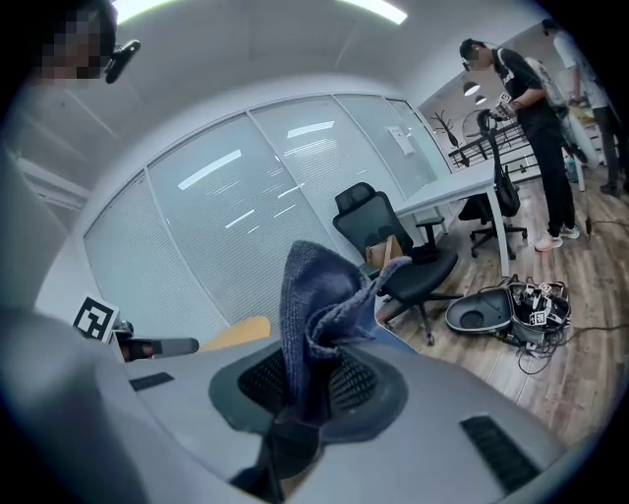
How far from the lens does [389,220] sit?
1109 mm

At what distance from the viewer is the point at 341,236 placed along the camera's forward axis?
1.26 m

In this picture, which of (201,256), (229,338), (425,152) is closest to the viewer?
(229,338)

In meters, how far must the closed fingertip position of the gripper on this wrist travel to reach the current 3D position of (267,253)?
1.04

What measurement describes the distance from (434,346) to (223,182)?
6.161ft

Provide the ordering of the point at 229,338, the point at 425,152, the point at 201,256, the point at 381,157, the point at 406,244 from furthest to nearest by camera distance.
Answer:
the point at 425,152
the point at 381,157
the point at 406,244
the point at 201,256
the point at 229,338

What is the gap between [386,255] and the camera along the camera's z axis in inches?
36.95

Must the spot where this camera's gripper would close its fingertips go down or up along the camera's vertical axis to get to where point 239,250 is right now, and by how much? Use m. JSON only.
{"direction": "up", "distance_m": 0.086}

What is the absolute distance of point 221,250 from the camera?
38.58 inches

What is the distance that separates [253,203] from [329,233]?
0.66 meters

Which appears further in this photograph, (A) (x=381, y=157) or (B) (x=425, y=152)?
(B) (x=425, y=152)

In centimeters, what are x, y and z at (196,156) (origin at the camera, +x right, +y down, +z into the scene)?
(-98.8, -82.5, 90.1)

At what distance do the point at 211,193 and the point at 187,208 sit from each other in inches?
8.75

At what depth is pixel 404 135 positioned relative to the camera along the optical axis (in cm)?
162.8

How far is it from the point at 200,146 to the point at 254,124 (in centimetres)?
51.0

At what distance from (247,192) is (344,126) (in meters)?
1.30

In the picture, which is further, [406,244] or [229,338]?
[406,244]

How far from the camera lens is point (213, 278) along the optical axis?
955 millimetres

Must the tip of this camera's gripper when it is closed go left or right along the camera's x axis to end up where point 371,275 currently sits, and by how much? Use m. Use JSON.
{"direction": "right", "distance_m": 0.312}

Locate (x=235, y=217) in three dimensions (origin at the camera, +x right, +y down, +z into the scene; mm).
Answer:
(-592, -283, 1012)

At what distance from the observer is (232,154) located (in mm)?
997

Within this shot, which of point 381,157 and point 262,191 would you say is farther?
point 381,157

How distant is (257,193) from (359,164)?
3.433 feet

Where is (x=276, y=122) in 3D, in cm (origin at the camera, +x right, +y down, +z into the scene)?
(-36.1, -125.7, 111.0)

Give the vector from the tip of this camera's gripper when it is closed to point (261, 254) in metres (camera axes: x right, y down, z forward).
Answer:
(-0.387, -0.057, 0.964)

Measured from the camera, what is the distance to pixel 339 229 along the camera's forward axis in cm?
115.8

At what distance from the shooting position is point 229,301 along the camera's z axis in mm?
984
